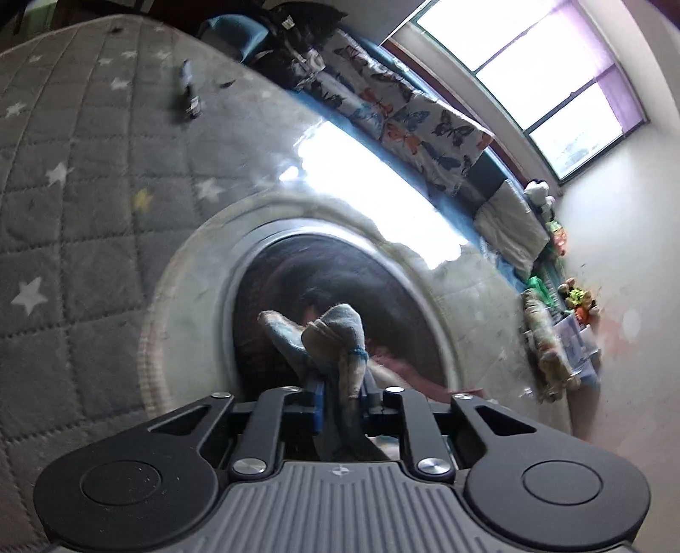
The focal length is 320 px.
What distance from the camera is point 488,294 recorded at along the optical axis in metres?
0.511

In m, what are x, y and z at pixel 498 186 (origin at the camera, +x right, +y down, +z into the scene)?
(1.033, -0.752, 1.816)

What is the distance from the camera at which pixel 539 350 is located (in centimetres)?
51.5

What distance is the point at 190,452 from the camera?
0.061 metres

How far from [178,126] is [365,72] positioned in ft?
5.184

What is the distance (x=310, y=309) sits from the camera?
9.89 inches

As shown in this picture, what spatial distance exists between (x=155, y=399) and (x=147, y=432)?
9.7 centimetres

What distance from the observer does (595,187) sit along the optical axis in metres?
2.034

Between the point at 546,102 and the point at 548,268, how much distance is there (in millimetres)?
1507

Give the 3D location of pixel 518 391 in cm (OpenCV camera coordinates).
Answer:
(27.5, 14.3, 42.4)

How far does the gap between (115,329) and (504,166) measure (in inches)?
95.50

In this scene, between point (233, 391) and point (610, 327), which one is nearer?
point (233, 391)

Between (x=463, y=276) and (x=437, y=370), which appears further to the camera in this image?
(x=463, y=276)

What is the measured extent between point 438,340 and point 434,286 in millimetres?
81

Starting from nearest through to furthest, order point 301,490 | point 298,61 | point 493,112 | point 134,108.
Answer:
point 301,490, point 134,108, point 298,61, point 493,112

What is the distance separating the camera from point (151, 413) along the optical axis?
140 millimetres

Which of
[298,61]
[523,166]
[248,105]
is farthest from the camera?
[523,166]

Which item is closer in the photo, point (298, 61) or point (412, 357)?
point (412, 357)

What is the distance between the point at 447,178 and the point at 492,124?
1033 millimetres

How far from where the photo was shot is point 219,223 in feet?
0.756

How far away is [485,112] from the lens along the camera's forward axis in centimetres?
205.5

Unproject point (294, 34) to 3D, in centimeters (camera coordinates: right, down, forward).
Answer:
(-21.6, -120.0, 104.3)

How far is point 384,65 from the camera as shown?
1.437m
